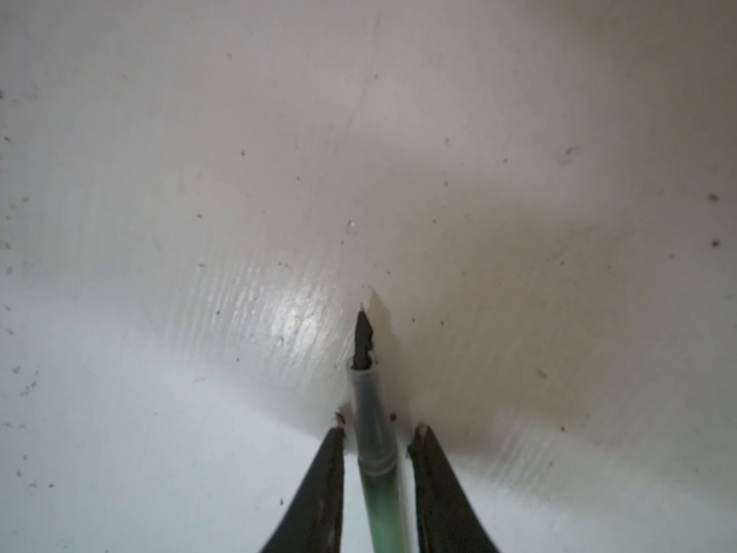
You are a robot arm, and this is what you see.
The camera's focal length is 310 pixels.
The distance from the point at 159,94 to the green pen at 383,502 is twelve centimetres.
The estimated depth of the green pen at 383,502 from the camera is ten centimetres.
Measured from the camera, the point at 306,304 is nine centimetres away.
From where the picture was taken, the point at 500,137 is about seven centimetres away.
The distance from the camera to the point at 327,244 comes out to eight centimetres.
